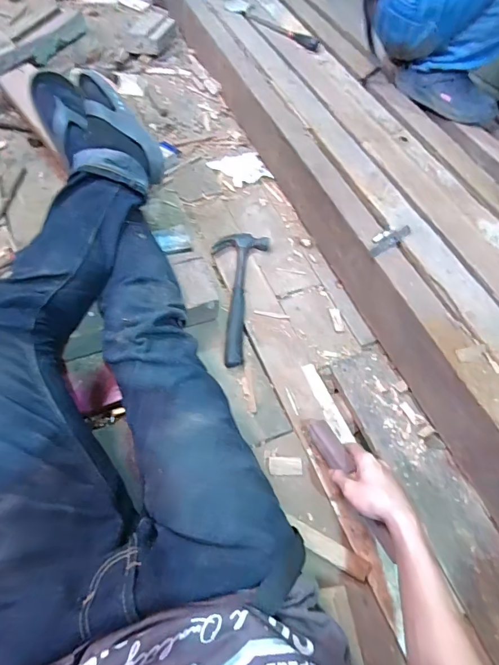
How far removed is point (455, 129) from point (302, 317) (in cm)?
69.1

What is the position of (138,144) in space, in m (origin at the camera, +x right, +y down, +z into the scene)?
(-0.221, -0.375, 0.791)

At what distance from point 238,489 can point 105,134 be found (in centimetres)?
72.7

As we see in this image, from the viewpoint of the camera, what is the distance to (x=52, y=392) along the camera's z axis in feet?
1.633

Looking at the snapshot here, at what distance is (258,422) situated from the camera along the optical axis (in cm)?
69.6

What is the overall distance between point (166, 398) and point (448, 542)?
48.2 cm

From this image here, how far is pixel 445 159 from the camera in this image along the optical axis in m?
0.947

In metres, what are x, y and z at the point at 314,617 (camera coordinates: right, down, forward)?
(0.065, 0.284, 0.394)

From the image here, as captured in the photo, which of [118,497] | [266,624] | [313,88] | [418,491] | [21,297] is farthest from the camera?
[313,88]

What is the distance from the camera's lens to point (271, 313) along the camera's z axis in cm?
81.5

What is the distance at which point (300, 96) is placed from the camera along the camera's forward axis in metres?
1.055

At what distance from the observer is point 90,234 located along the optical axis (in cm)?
63.9

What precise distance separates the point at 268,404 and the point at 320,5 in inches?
69.92

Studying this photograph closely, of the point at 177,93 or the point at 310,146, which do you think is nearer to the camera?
the point at 310,146

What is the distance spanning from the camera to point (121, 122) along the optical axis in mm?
789

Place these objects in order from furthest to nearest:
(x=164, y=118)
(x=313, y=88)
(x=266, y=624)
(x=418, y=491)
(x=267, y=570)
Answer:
(x=164, y=118), (x=313, y=88), (x=418, y=491), (x=267, y=570), (x=266, y=624)

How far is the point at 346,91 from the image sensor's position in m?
1.100

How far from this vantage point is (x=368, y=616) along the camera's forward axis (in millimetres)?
551

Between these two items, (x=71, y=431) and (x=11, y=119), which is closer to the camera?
(x=71, y=431)

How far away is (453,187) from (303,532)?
0.766 m

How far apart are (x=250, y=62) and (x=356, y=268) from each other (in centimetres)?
77.6

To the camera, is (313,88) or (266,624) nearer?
(266,624)

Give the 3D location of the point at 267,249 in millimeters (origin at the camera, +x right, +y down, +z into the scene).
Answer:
(41, -190, 903)
